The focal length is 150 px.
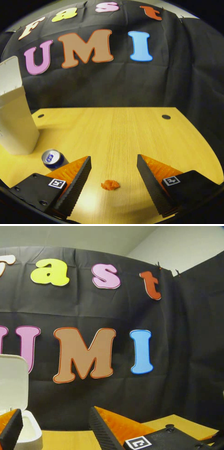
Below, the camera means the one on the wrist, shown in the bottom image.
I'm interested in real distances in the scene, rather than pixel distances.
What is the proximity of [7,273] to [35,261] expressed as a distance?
20.4 cm

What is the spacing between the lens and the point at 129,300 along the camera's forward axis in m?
0.857

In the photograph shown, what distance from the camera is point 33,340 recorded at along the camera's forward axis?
604mm

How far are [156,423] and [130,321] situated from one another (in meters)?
0.724

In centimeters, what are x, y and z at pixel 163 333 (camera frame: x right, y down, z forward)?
(33.5, -3.3, 89.4)

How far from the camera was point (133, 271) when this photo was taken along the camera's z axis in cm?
95.1

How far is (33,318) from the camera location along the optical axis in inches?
24.62

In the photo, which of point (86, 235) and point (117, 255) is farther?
point (86, 235)

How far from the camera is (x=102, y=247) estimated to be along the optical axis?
1.780m

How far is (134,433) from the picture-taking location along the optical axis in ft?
0.293

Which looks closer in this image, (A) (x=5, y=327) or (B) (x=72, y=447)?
(B) (x=72, y=447)

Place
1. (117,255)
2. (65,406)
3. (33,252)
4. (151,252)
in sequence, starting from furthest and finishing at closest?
(151,252) → (117,255) → (33,252) → (65,406)

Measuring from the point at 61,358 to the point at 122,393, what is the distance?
0.409 m

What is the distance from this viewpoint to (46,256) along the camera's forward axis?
754 millimetres

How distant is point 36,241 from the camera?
4.901 feet

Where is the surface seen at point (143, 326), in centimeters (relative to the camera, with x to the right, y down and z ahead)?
(19.2, -7.6, 85.3)

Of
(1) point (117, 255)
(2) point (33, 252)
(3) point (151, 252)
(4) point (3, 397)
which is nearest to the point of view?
(4) point (3, 397)

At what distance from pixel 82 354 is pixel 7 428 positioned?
618mm

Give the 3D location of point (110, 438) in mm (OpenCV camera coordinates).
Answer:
(8, 81, 83)

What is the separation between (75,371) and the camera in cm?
67.5

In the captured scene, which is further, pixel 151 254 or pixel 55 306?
pixel 151 254

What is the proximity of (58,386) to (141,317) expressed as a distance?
0.628 meters

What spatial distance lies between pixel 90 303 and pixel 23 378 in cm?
57.7
